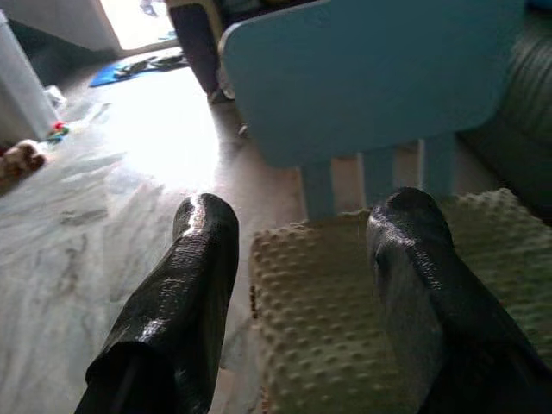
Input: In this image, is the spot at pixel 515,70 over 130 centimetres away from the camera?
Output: Nope.
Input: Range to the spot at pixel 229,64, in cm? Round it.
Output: 40 centimetres.
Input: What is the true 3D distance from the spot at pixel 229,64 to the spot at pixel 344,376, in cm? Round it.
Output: 37 centimetres.
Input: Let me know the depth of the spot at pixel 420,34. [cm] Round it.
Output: 41 centimetres.
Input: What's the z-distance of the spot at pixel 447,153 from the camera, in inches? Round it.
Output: 20 inches.
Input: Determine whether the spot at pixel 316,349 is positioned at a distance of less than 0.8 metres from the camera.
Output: Yep.
